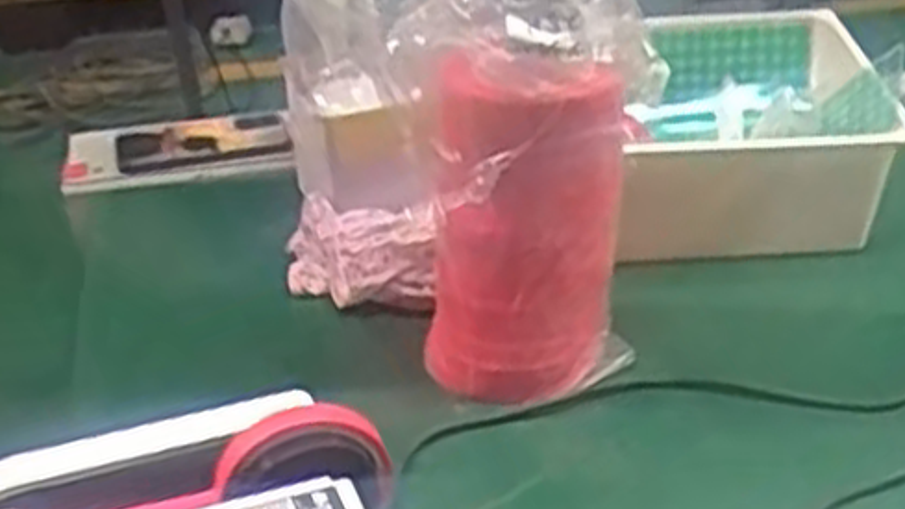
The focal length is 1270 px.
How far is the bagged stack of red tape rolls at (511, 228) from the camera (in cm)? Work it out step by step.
Edge pixels: (534, 60), (516, 405)
Real size ≈ 23.9 cm
Apparent size = sqrt((534 - 516)^2 + (405 - 60)^2) = 345 px
Distance = focal length * real size / apparent size = 1270 * 23.9 / 345 = 88.0 cm
